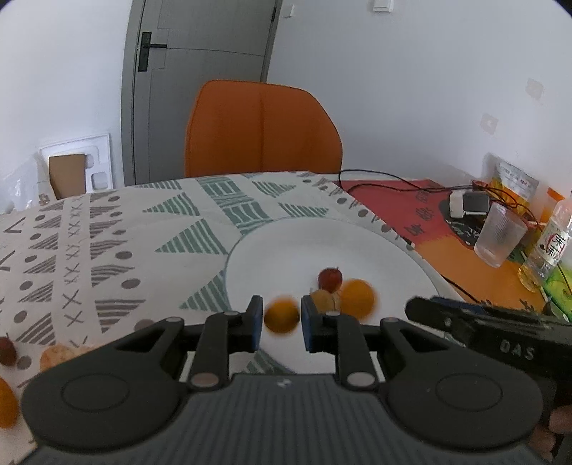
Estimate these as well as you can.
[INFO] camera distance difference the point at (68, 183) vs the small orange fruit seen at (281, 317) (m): 0.993
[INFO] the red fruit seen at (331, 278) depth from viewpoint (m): 0.254
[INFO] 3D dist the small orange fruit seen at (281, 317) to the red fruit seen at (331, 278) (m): 0.134
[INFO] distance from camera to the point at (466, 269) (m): 0.363
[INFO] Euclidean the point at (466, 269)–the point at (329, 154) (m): 0.525
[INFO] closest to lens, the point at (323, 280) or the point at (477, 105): point at (323, 280)
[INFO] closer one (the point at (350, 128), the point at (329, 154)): point at (329, 154)
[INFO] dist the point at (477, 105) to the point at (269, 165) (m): 0.676
